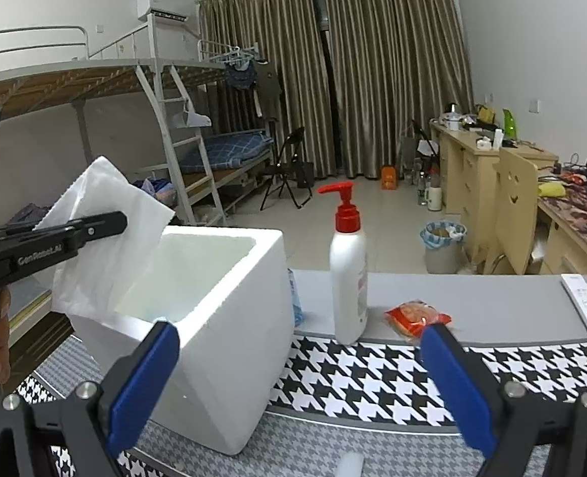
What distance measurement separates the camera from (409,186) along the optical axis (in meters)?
3.32

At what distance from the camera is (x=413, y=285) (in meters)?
0.46

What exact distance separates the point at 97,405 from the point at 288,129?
398.3 centimetres

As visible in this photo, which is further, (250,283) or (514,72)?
(514,72)

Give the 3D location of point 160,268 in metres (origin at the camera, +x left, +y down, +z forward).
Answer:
(0.162, 0.036, 0.354)

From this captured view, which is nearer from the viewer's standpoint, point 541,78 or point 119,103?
point 541,78

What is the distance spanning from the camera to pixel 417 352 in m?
0.34

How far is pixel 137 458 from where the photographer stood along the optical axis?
0.23m

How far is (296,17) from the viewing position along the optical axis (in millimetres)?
3088

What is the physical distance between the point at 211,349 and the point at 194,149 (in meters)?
3.62

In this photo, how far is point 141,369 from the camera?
8.2 cm

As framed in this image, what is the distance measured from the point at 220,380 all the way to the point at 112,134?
300.7 centimetres

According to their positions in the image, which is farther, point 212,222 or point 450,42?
point 450,42

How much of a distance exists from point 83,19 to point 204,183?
208.5cm

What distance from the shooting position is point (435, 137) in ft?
9.83

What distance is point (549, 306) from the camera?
0.34 m

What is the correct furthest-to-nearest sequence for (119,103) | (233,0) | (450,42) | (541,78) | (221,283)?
(233,0), (450,42), (119,103), (541,78), (221,283)

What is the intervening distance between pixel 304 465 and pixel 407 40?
3.88m

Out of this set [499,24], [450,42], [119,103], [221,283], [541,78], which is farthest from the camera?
[450,42]

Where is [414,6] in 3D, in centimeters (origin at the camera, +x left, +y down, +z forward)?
(-139.8, -272.1, 264.8)

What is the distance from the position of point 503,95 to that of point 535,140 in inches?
28.85

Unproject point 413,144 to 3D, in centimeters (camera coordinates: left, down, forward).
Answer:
(-132.2, -103.7, 312.8)

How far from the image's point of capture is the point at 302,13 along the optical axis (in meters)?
3.04
